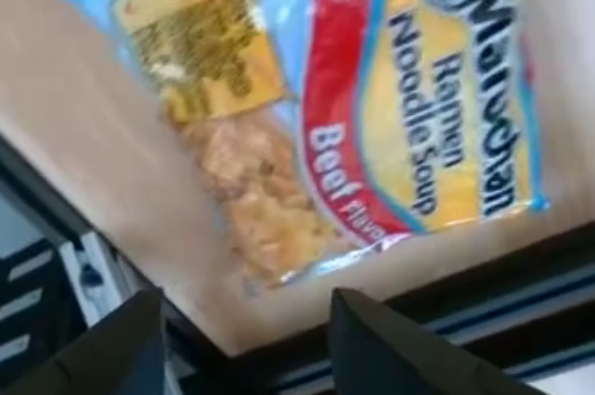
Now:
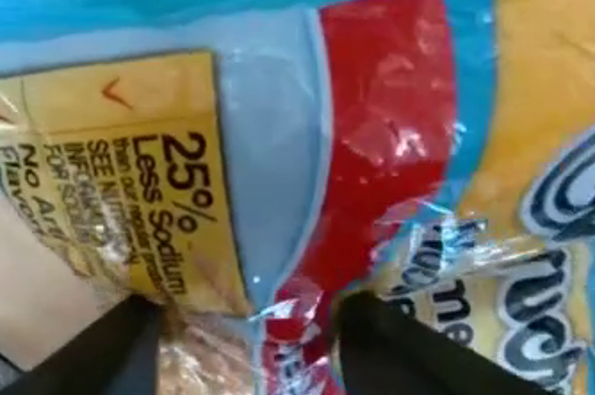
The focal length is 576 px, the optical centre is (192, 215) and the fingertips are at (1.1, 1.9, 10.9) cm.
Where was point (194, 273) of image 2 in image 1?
[254, 73]
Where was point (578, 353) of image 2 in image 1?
[517, 137]
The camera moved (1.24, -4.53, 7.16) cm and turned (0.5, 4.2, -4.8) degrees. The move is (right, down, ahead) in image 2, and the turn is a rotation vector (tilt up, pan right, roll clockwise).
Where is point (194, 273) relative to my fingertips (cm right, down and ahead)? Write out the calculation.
Same point in image 1: (254, 73)
Lens distortion: small
Corrected for the turn = (254, 73) rotated by (-0.5, -4.2, 4.8) degrees = (223, 83)
Parallax in y = 83 - 273 = -190 px
Pixels from centre = 83 - 215 = -132 px
Depth = (focal length · move down - pixels from centre · move ahead) / parallax = (576 · (-4.53) - (-132) · 7.16) / (-190) = (-2609.28 - (-945.12)) / (-190) = -1664.16 / (-190) = 8.8 cm
Right of the camera = (x - centre x) · depth / focal length = (194 - 192) · 8.8 / 576 = 0.0 cm
Down from the camera = (y - centre y) · depth / focal length = (273 - 215) · 8.8 / 576 = 0.9 cm
From the fingertips = (right, down, depth) - fingertips = (0.0, 0.9, 8.8) - (1.1, 1.9, 10.9) = (-1.1, -1.0, -2.1) cm
Between the fingers? maybe
